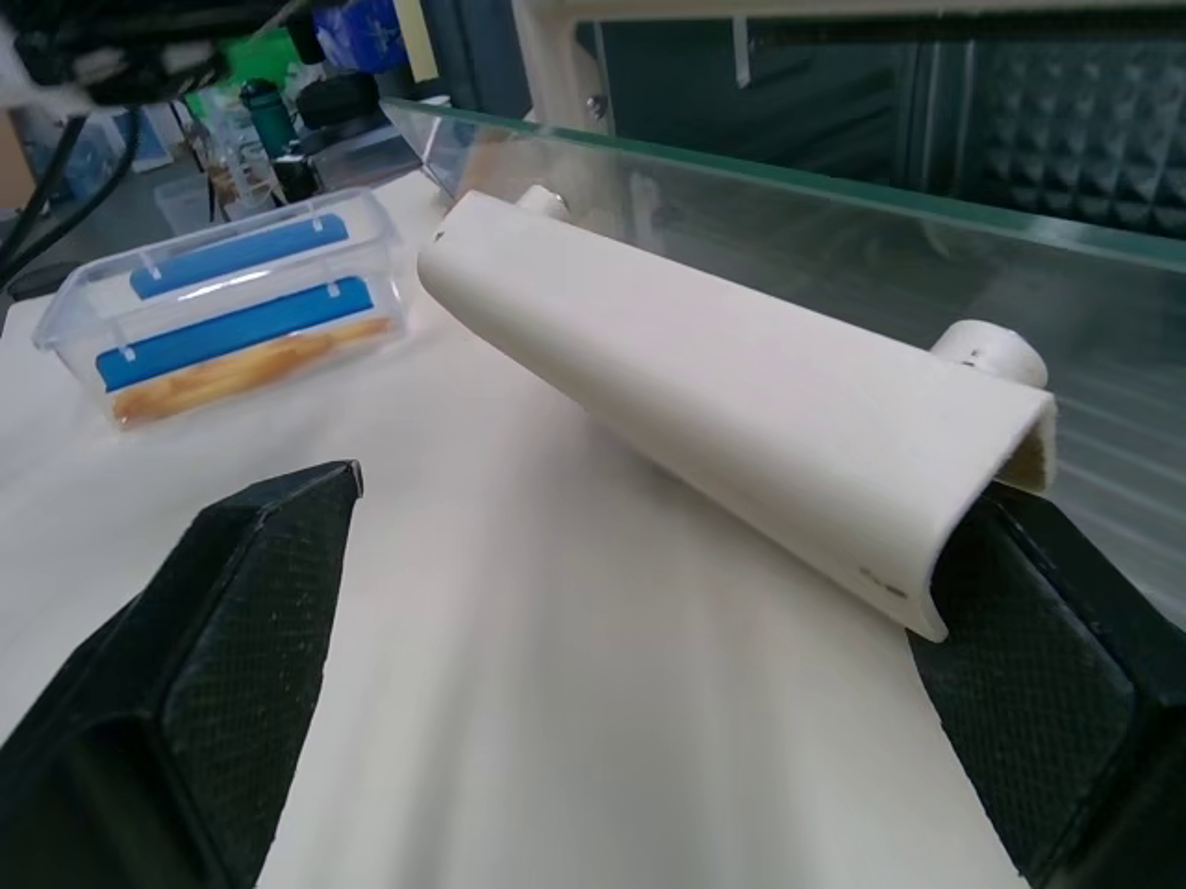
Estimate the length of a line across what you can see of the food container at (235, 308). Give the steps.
Actual size ≈ 17.4 cm
Edge pixels: (60, 358), (395, 263)
Apparent size = √((395 − 60)² + (358 − 263)²) = 348 px
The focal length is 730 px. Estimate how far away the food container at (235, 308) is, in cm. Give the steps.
Distance from the camera = focal length × actual size / apparent size = 730 × 17.4 / 348 = 36.5 cm
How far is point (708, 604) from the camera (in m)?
0.226
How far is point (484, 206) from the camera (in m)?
0.197
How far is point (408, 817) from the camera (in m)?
0.188
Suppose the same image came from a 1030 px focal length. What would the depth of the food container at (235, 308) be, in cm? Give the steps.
Distance from the camera = focal length × actual size / apparent size = 1030 × 17.4 / 348 = 51.5 cm
